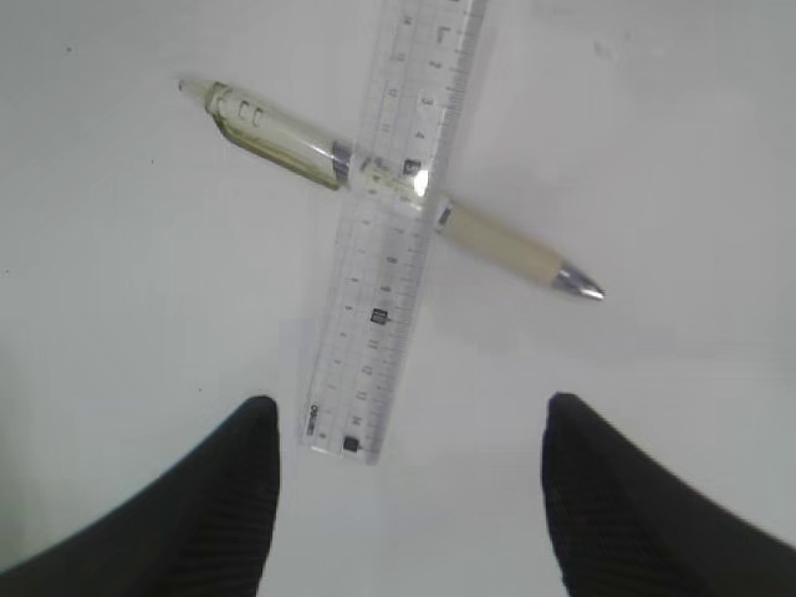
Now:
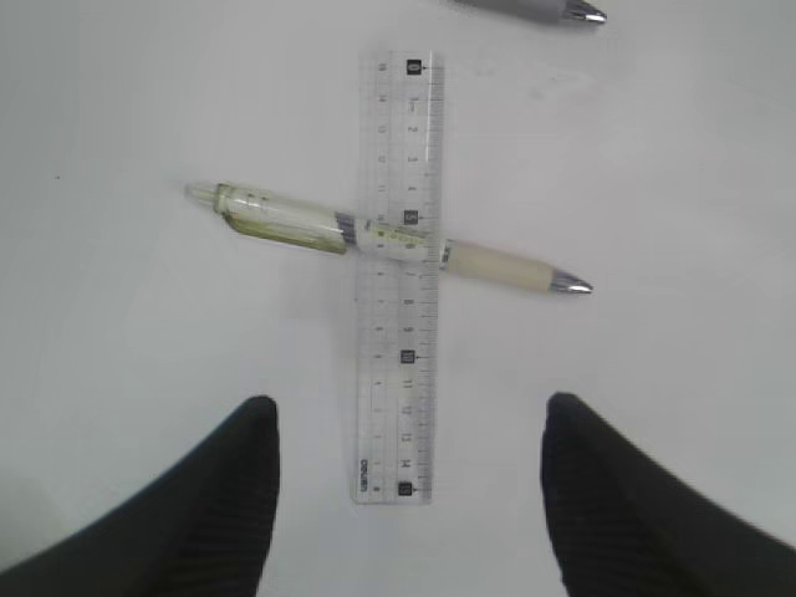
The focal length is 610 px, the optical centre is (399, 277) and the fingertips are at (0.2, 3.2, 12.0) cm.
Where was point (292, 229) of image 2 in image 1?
[284, 151]
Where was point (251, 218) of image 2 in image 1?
[243, 128]
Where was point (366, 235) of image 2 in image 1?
[359, 177]
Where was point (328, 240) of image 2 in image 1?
[320, 172]
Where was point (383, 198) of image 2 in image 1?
[386, 139]
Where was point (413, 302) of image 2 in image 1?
[396, 262]
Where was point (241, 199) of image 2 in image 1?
[235, 106]
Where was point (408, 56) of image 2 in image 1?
out of view
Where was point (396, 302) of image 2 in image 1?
[378, 257]
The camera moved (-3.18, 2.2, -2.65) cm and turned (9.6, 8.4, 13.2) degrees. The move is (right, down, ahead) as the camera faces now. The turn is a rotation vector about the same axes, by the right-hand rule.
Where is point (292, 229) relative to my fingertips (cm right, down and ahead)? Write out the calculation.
Match in image 1: (284, 151)
Lens distortion: small
Corrected for the turn = (284, 151) rotated by (-9.6, -8.4, -13.2) degrees = (176, 292)
Shift in x = 176 − 292 = -116 px
Pixels from centre = 176 − 399 = -223 px
Depth = (focal length × move right − pixels from centre × move ahead) ÷ shift = (610 × (-3.18) − (-223) × (-2.65)) ÷ (-116) = (-1939.8 − 590.95) ÷ (-116) = -2530.75 ÷ (-116) = 21.8 cm
Right of the camera = (x − centre x) × depth ÷ focal length = (292 − 399) × 21.8 ÷ 610 = -3.8 cm
Down from the camera = (y − centre y) × depth ÷ focal length = (229 − 277) × 21.8 ÷ 610 = -1.7 cm
From the fingertips = (right, down, depth) − fingertips = (-3.8, -1.7, 21.8) − (0.2, 3.2, 12.0) = (-4.0, -4.9, 9.8) cm
Between the fingers? no
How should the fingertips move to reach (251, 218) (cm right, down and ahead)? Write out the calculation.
Match in image 1: (243, 128)
Lens distortion: small
Corrected for the turn = (243, 128) rotated by (-9.6, -8.4, -13.2) degrees = (129, 278)
Shift in x = 129 − 251 = -122 px
Pixels from centre = 129 − 399 = -270 px
Depth = (focal length × move right − pixels from centre × move ahead) ÷ shift = (610 × (-3.18) − (-270) × (-2.65)) ÷ (-122) = (-1939.8 − 715.5) ÷ (-122) = -2655.3 ÷ (-122) = 21.8 cm
Right of the camera = (x − centre x) × depth ÷ focal length = (251 − 399) × 21.8 ÷ 610 = -5.3 cm
Down from the camera = (y − centre y) × depth ÷ focal length = (218 − 277) × 21.8 ÷ 610 = -2.1 cm
From the fingertips = (right, down, depth) − fingertips = (-5.3, -2.1, 21.8) − (0.2, 3.2, 12.0) = (-5.5, -5.3, 9.8) cm
Between the fingers? no
